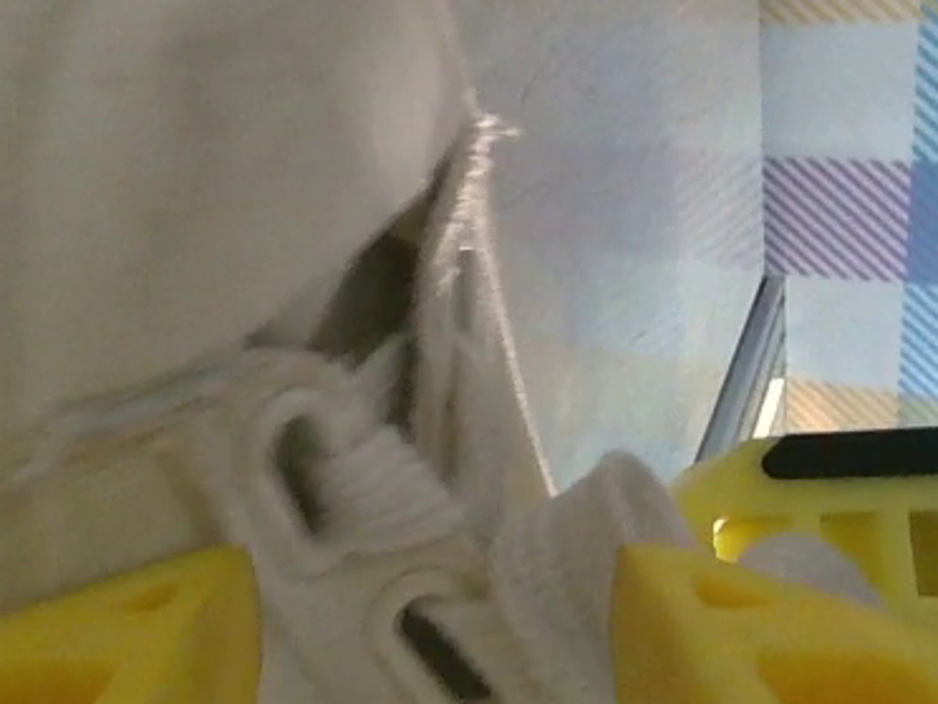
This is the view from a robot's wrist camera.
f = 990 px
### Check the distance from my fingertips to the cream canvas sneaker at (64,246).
Approx. 1.9 in

